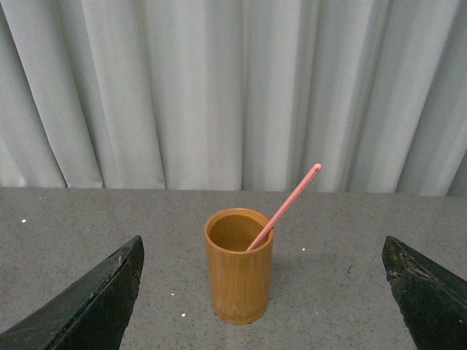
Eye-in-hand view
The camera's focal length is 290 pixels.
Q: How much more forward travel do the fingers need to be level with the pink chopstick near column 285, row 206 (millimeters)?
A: 188mm more.
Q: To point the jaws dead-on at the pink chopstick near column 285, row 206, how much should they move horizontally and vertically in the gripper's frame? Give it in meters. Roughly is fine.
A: Go 0.05m right and 0.12m down.
